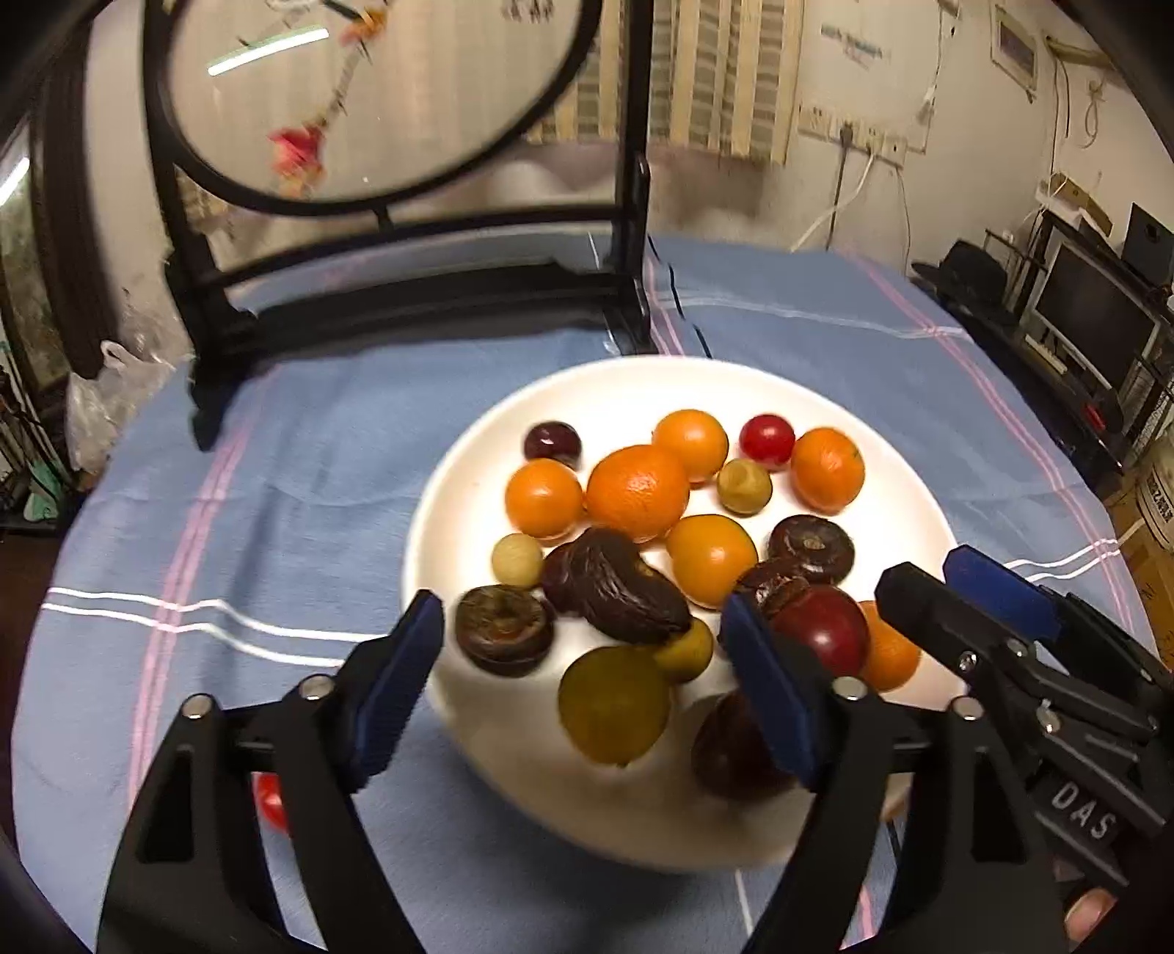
Q: the dark wrinkled fruit at pixel 629,601 broader than 0.7 inches
A: Yes
Q: What's the distance to the white plate from the camera position?
A: 4.6 inches
Q: Say which is nearer to the lens: the orange at pixel 637,492 or the dark wrinkled fruit at pixel 629,601.
A: The dark wrinkled fruit
Q: How long is the dark wrinkled fruit at pixel 629,601 from one end to the other?
A: 1.9 inches
